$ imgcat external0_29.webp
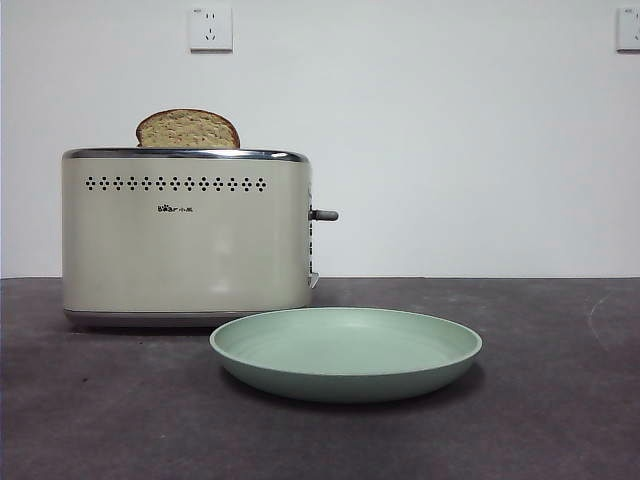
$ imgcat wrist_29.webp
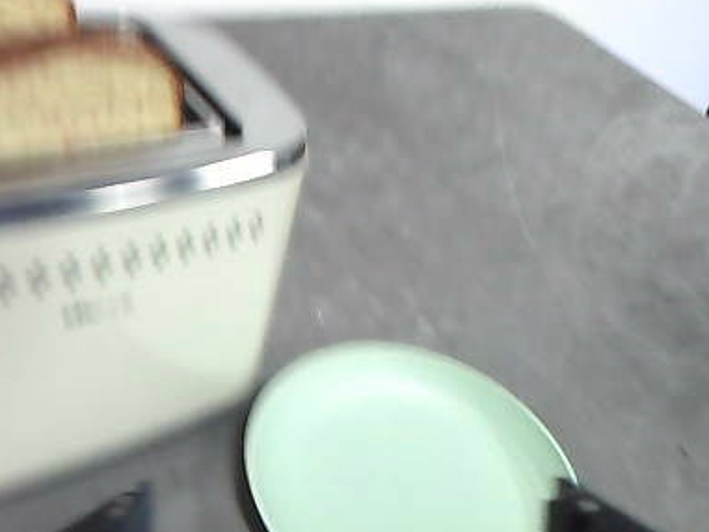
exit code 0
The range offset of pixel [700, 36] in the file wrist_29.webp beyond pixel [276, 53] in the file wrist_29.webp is 25.8 inches.
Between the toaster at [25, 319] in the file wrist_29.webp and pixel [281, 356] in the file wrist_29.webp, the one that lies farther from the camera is pixel [281, 356] in the file wrist_29.webp.
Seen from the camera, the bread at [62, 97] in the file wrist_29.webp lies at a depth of 13.5 inches.
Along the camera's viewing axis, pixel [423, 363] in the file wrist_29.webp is 21.9 inches out.
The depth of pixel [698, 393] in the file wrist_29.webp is 24.8 inches.
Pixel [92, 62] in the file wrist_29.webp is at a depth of 13.5 inches.
